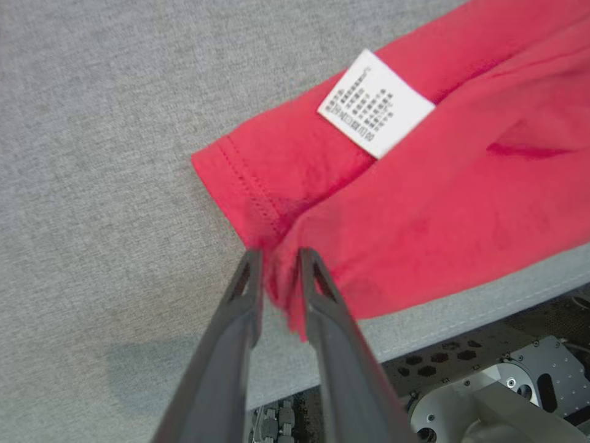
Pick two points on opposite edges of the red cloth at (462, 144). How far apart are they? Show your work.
Physical size ≈ 11.9 cm
Edge pixels: (417, 30), (512, 271)
Size in the image = √((512 − 417)² + (271 − 30)²) = 259 px
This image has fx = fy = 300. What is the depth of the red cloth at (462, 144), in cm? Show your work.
Distance from the camera = focal length × physical size ÷ size in the image = 300 × 11.9 ÷ 259 = 13.8 cm
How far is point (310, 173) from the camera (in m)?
0.13
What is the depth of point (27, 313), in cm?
13.3
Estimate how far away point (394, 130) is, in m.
0.12
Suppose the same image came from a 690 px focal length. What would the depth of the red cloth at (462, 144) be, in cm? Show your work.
Distance from the camera = focal length × physical size ÷ size in the image = 690 × 11.9 ÷ 259 = 31.7 cm
